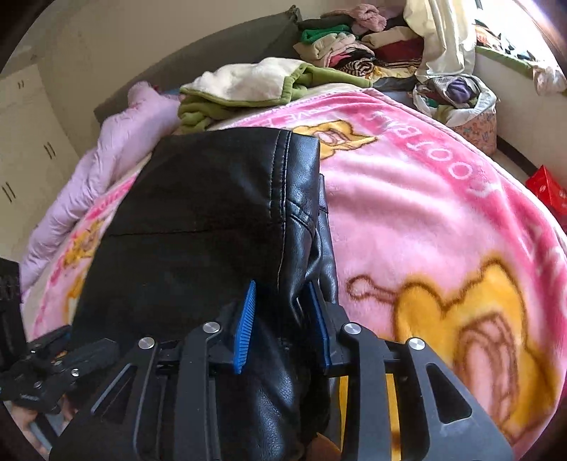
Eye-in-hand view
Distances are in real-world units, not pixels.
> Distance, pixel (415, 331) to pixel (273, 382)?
9.2 centimetres
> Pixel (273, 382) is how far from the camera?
8.2 centimetres
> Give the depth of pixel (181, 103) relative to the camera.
71.5 centimetres
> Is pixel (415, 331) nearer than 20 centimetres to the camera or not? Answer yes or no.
yes
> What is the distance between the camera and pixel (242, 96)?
64.6 centimetres
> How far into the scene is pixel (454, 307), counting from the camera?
10.6 centimetres
